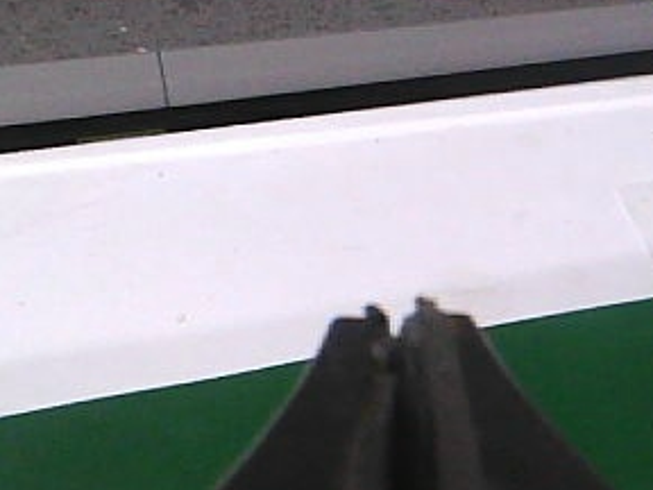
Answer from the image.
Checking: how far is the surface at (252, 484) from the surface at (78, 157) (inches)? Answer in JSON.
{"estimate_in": 19.0}
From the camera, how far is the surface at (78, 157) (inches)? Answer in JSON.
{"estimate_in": 21.7}
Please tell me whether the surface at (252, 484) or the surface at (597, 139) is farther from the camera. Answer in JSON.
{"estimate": "surface at (597, 139)"}
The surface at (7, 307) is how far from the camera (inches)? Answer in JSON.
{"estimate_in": 19.4}
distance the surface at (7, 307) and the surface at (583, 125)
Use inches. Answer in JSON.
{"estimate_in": 11.3}
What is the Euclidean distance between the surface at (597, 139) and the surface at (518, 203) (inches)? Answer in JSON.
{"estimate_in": 2.4}
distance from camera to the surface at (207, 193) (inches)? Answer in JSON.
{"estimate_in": 21.0}
